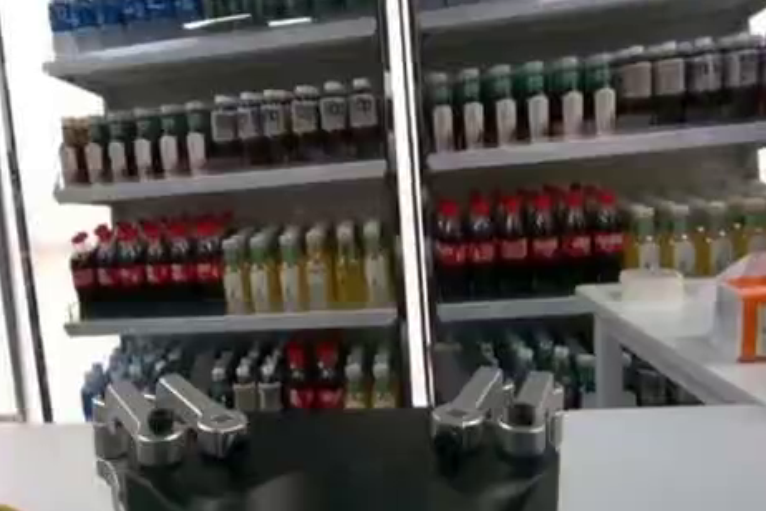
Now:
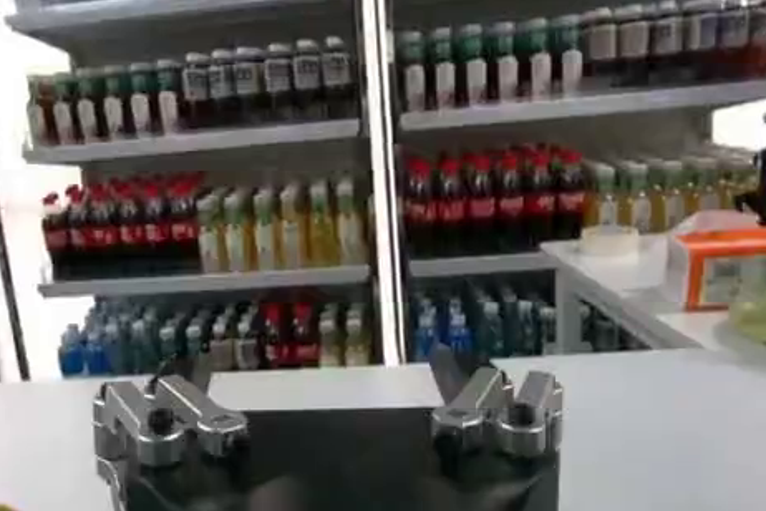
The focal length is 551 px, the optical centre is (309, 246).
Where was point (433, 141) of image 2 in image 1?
[462, 182]
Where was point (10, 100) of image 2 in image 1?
[46, 142]
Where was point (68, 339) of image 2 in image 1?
[92, 378]
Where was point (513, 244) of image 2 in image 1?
[547, 288]
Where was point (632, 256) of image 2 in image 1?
[677, 301]
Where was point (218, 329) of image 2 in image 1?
[241, 371]
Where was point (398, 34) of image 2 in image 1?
[426, 75]
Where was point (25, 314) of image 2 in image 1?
[50, 352]
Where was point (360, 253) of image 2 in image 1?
[388, 295]
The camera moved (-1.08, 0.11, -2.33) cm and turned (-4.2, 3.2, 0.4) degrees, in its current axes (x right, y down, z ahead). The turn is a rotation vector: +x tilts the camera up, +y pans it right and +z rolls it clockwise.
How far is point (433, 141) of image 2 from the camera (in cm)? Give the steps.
Same point in image 1: (462, 182)
Lens distortion: small
With the camera's turn undone = (462, 182) rotated by (4.2, -3.2, -0.4) degrees = (430, 141)
Shift in x = 430 − 433 = -3 px, too small to triangulate
Depth ≈ 156.5 cm
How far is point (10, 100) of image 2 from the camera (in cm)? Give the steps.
Same point in image 1: (46, 142)
Lens distortion: small
With the camera's turn undone = (46, 142) rotated by (4.2, -3.2, -0.4) degrees = (1, 98)
Shift in x = 1 − 10 = -9 px, too small to triangulate
Depth ≈ 203.9 cm
